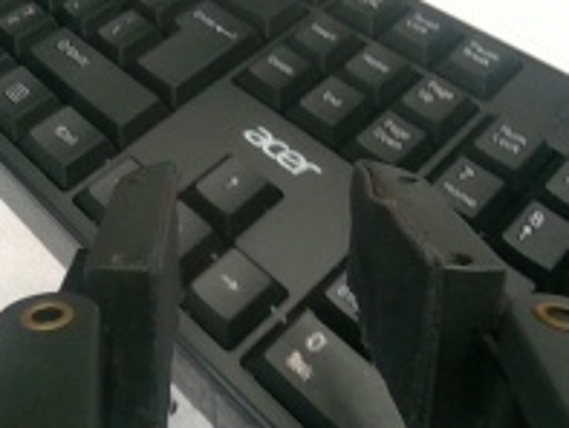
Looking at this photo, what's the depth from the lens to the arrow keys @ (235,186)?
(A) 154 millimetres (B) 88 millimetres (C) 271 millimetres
A
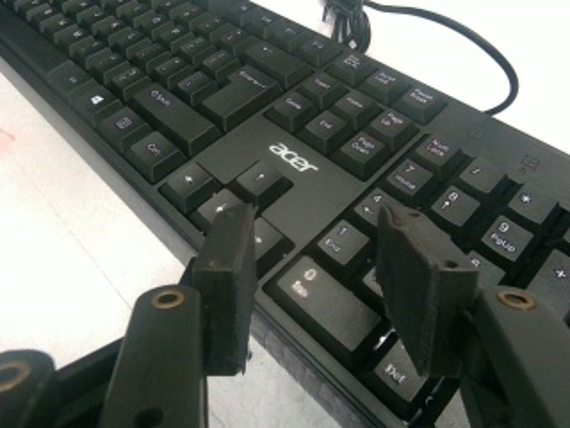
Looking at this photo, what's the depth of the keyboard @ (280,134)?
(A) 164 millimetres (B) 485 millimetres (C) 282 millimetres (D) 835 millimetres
A
